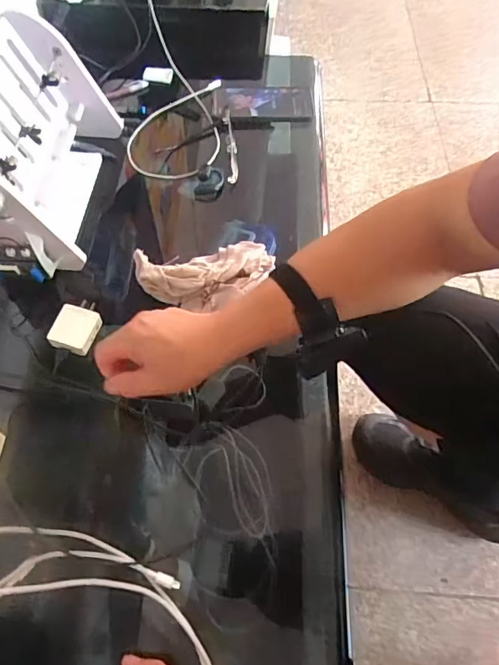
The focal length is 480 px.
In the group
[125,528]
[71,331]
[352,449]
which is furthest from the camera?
[352,449]

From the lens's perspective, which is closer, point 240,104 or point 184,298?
point 184,298

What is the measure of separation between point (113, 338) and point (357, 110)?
3.699ft

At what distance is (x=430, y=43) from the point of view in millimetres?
1436

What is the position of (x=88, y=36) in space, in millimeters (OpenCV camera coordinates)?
(-280, -514, 786)

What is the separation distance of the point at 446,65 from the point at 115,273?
1.215m

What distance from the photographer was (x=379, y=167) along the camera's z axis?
3.921 feet

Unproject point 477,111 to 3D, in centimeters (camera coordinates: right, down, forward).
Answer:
(62.4, -60.7, 132.6)

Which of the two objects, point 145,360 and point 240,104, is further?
point 240,104

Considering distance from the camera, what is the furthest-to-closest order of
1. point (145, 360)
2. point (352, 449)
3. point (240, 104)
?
1. point (352, 449)
2. point (240, 104)
3. point (145, 360)

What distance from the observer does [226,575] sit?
2.154 feet

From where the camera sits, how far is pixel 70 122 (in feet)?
2.129

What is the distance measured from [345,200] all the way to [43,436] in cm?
84.2

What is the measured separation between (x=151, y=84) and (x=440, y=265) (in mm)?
601

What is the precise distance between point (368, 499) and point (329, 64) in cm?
121.1

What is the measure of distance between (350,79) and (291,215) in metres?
0.720

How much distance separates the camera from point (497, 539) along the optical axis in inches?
31.51

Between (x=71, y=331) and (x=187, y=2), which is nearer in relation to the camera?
(x=71, y=331)

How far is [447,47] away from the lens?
1453 millimetres

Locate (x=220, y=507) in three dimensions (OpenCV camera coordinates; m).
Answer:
(-0.042, 0.246, 0.701)

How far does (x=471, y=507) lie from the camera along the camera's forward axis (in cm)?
80.5

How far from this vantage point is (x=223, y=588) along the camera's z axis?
644mm

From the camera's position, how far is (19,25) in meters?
0.566
